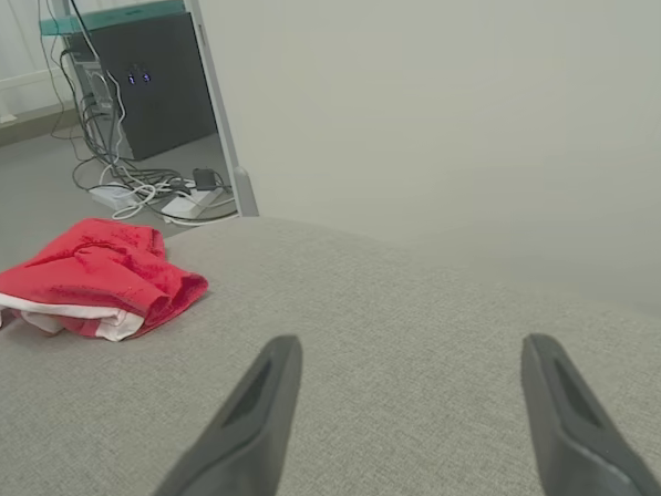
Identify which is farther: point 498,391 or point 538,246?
point 538,246

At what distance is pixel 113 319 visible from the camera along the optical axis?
406mm

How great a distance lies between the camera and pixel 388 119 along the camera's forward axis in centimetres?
86.4

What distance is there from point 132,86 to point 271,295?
2023 millimetres

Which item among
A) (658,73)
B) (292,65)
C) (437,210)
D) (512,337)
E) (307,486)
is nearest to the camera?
(307,486)

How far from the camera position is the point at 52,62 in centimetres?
308.7

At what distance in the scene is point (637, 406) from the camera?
0.267 metres

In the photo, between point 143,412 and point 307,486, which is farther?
point 143,412

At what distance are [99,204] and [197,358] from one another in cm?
180.9

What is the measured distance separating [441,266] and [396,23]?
18.14 inches

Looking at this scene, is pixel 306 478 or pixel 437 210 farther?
pixel 437 210

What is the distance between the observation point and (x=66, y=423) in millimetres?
331

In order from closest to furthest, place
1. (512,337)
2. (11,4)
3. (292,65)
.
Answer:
1. (512,337)
2. (292,65)
3. (11,4)

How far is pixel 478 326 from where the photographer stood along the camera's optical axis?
0.360 meters

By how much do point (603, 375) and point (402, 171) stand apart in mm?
625

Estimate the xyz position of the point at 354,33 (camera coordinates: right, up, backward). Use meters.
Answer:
(0.036, 0.316, -0.843)

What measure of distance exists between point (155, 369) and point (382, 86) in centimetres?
60.9

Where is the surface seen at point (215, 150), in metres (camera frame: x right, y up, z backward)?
(-0.473, 0.398, -2.369)

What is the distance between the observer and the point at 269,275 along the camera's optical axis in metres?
0.472

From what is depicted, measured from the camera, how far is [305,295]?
42.7 centimetres

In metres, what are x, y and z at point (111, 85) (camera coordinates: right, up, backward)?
(-0.794, 0.585, -2.155)

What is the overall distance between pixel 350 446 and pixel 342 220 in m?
0.788

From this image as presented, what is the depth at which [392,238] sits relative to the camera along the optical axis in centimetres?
96.2
